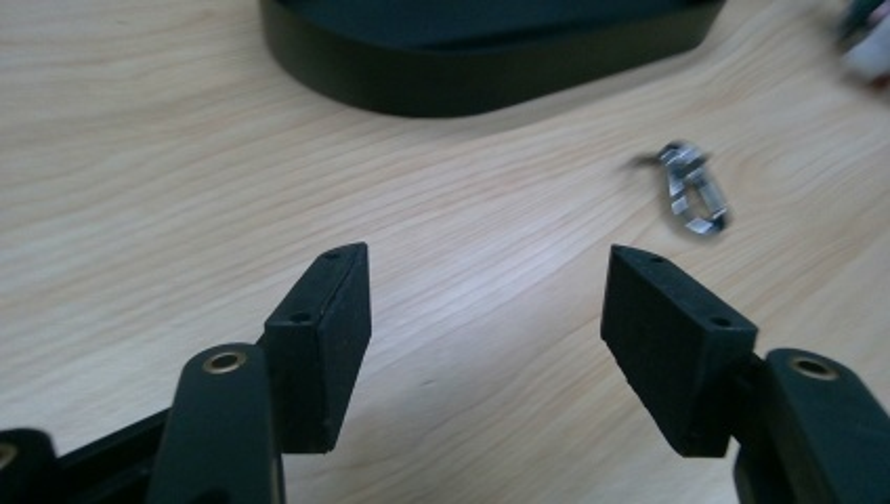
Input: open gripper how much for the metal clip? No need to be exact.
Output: 19 mm
